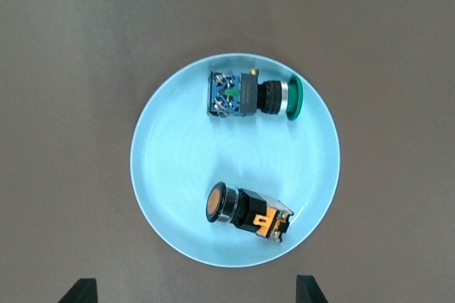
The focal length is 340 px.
Question: How wide is the light blue plate, so I know how far to open the claw? Use a full sentence.
Answer: Edge to edge, the light blue plate spans 18.4 centimetres.

Question: How much distance lies between the light blue plate at pixel [181, 161] and the orange switch at pixel [248, 213], point to point? Use a full sentence.
Answer: The straight-line distance between the light blue plate and the orange switch is 7.5 centimetres.

